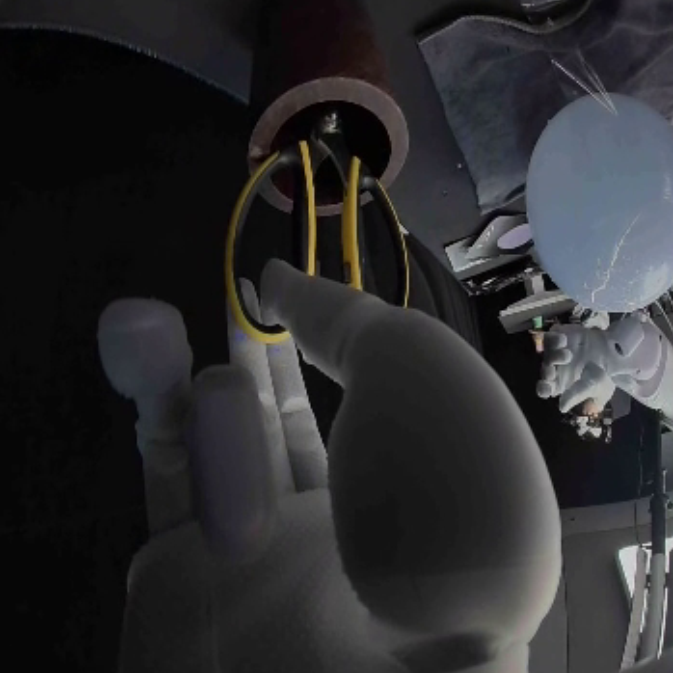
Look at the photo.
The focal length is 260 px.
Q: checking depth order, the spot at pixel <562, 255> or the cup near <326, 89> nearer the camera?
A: the cup near <326, 89>
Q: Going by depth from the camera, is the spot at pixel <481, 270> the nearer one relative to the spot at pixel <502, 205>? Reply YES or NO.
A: NO
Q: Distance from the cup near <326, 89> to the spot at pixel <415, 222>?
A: roughly 0.328m
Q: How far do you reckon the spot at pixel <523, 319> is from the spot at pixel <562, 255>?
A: roughly 2.053m
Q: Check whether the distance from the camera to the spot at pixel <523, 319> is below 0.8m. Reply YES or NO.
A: NO
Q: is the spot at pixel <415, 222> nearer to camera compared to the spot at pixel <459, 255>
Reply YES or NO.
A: YES
